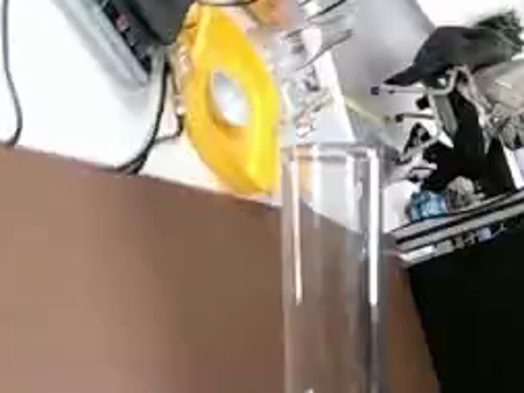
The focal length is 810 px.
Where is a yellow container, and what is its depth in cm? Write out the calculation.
Pixel: (224, 79)
Edge pixels: (211, 6), (248, 192)
Apparent size = √((248 - 211)² + (192 - 6)²) = 190 px
Actual size ≈ 20.9 cm
Distance from the camera = focal length × actual size / apparent size = 810 × 20.9 / 190 = 89.1 cm
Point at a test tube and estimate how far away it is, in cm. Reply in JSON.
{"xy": [330, 178], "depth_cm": 13.4}
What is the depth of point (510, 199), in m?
1.350
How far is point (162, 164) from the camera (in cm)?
72.8
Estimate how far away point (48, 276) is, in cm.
52.5
